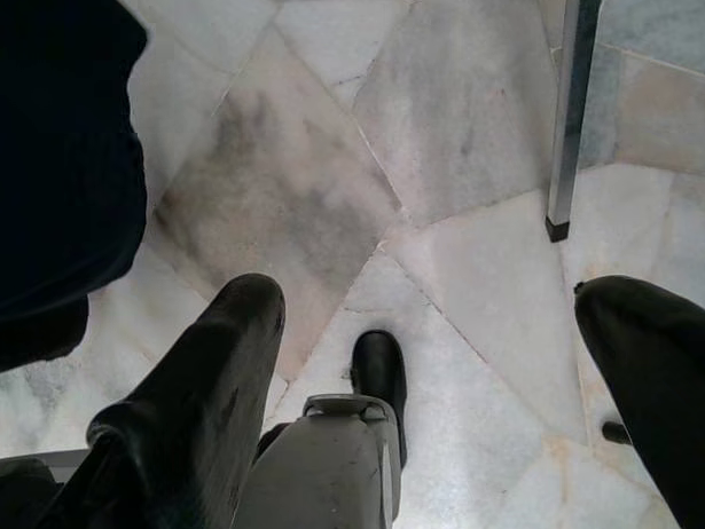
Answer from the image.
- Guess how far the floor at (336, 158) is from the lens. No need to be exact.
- 623mm
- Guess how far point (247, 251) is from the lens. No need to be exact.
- 635mm
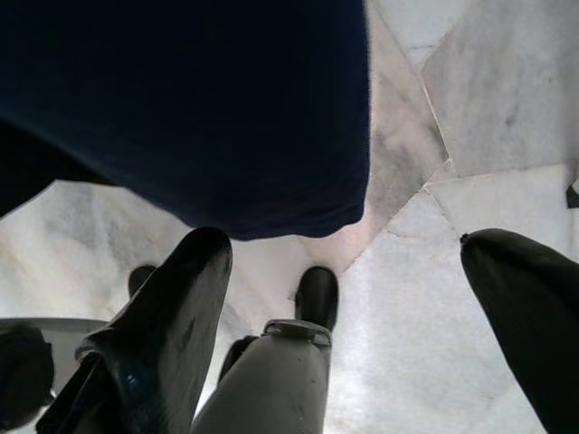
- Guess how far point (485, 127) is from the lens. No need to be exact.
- 583mm
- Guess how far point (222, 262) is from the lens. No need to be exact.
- 95mm
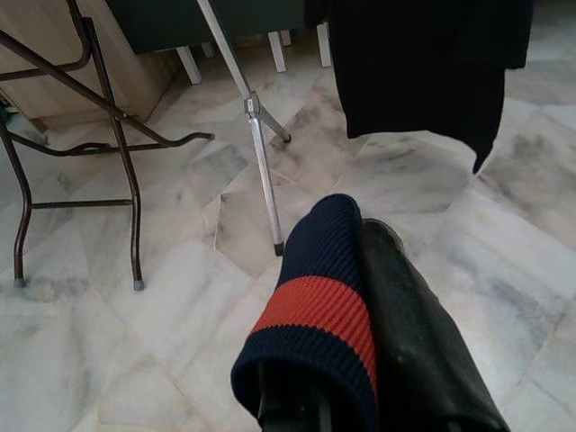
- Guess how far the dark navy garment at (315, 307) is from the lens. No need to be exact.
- 61mm
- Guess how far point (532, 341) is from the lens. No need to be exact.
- 674mm
